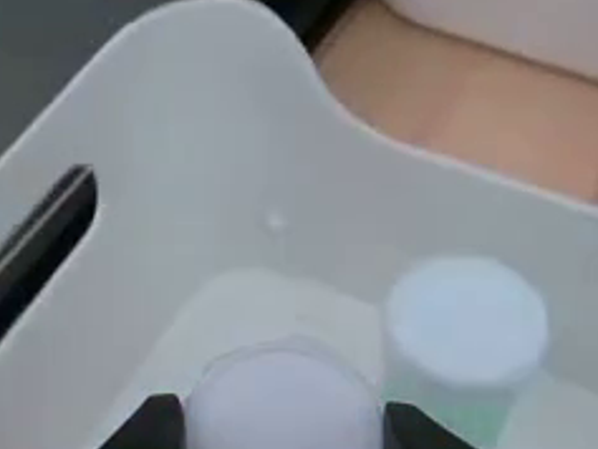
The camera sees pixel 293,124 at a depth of 7.1 inches.
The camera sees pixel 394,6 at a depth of 11.2 inches.
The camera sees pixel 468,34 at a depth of 10.9 inches.
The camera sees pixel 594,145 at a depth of 9.8 inches.
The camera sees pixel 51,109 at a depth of 5.8 inches.
